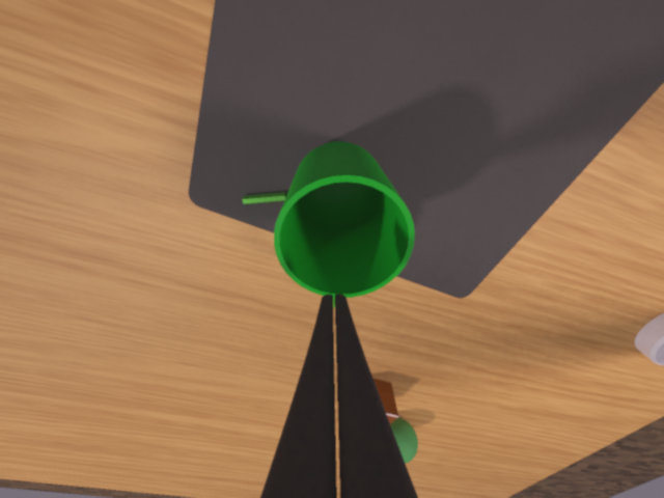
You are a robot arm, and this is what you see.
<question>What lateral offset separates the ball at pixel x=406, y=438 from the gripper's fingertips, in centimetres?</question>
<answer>10.6 cm right</answer>
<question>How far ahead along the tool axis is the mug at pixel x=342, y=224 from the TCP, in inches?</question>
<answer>4.3 in</answer>
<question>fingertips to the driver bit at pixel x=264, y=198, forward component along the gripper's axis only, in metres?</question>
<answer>0.108 m</answer>
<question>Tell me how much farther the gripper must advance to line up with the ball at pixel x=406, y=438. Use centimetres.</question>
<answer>6.5 cm</answer>
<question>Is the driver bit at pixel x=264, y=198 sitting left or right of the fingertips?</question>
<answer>left</answer>
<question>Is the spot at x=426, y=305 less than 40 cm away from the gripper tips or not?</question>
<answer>yes</answer>
